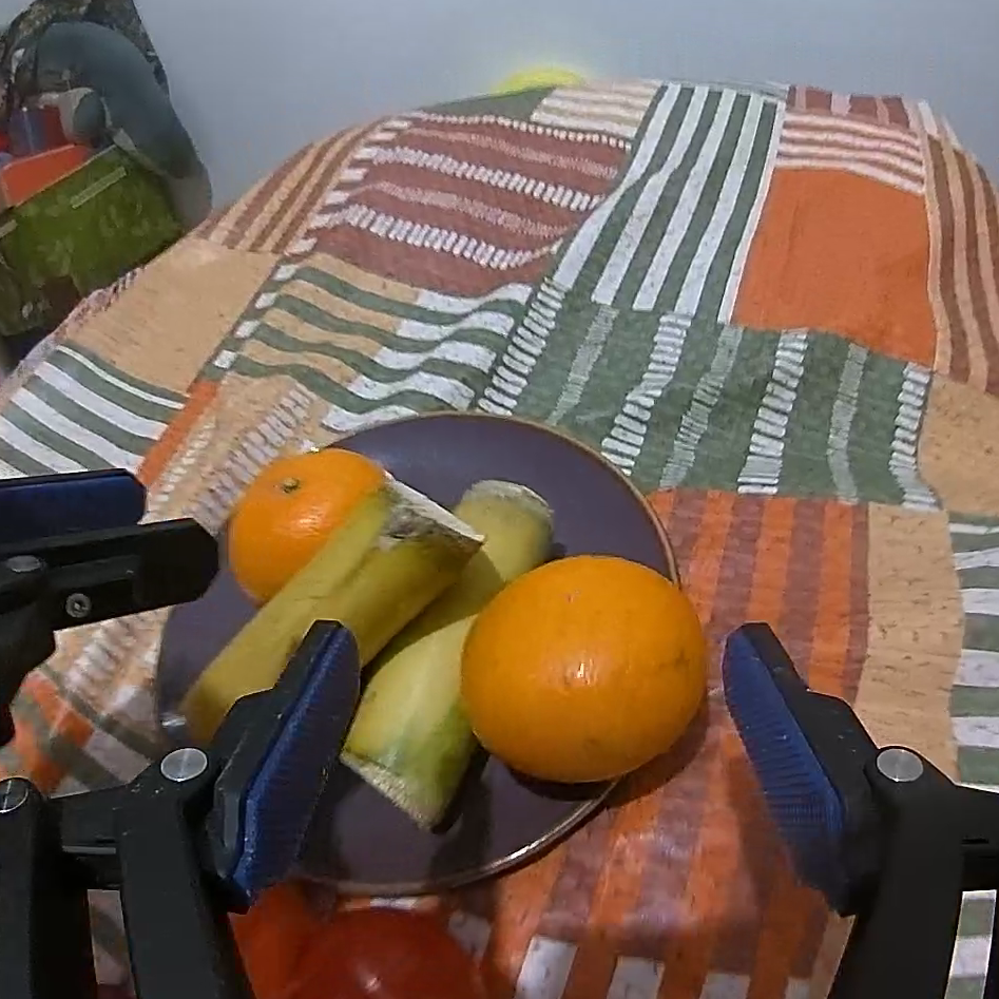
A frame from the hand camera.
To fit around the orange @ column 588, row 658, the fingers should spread 6.2 centimetres.
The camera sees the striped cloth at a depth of 32.3 centimetres.
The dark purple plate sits 16.4 centimetres from the camera.
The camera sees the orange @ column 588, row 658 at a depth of 14.7 centimetres.
